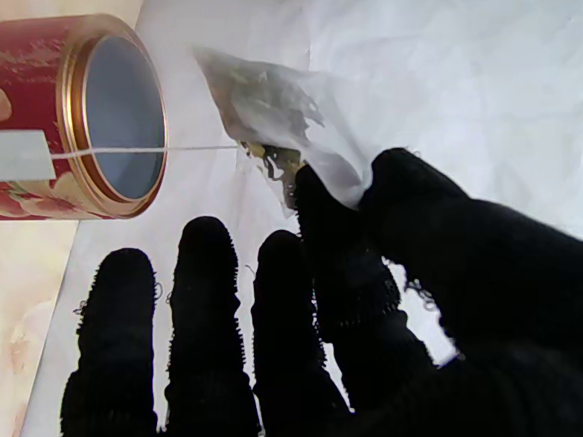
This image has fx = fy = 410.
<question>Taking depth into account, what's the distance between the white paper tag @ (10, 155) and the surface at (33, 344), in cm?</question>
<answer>Approximately 28.6 cm</answer>
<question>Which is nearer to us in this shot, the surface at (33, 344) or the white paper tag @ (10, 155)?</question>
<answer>The white paper tag @ (10, 155)</answer>
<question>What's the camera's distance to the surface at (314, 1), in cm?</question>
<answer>Approximately 57.3 cm</answer>
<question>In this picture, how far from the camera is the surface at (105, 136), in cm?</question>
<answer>Approximately 18.6 cm</answer>
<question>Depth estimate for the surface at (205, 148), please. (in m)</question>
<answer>Approximately 0.463 m</answer>
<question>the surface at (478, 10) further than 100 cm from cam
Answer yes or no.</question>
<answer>No</answer>
